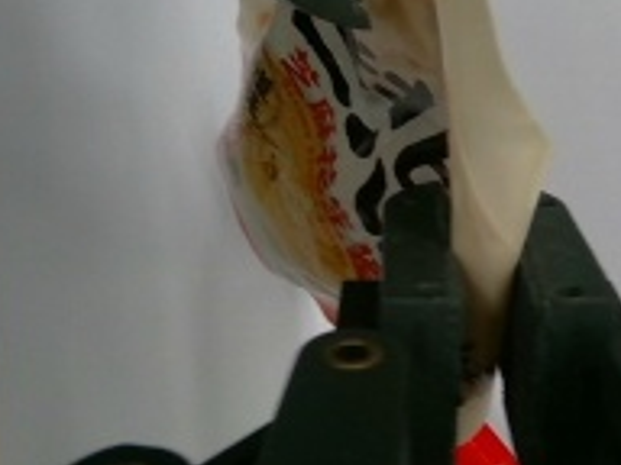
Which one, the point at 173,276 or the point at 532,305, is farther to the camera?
the point at 173,276

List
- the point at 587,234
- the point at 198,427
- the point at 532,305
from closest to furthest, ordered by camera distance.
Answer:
the point at 532,305 < the point at 198,427 < the point at 587,234

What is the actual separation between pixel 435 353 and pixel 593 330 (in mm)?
17

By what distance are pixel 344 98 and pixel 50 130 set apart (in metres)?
0.171

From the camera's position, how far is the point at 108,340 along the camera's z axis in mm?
247

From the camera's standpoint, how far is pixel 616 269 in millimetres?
260

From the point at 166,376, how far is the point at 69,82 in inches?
4.37

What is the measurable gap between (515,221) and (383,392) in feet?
0.110

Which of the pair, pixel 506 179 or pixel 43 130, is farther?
pixel 43 130

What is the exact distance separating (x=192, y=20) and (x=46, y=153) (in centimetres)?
7.2

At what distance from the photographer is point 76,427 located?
0.241 meters

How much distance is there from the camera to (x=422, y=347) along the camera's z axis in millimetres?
75

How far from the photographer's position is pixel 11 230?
0.253m

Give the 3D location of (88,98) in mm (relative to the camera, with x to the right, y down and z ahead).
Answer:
(-78, -49, 264)

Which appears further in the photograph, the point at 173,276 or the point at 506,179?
the point at 173,276

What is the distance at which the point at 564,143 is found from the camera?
0.886ft

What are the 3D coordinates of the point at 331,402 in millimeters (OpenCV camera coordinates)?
(2, 15, 62)

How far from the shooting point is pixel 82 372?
0.801 feet

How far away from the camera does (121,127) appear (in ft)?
0.860

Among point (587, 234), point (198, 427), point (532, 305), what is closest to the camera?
point (532, 305)

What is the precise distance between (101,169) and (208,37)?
63mm

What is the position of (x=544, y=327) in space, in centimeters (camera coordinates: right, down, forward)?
(2.5, 1.0, 7.2)

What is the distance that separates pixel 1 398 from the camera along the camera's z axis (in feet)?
0.793
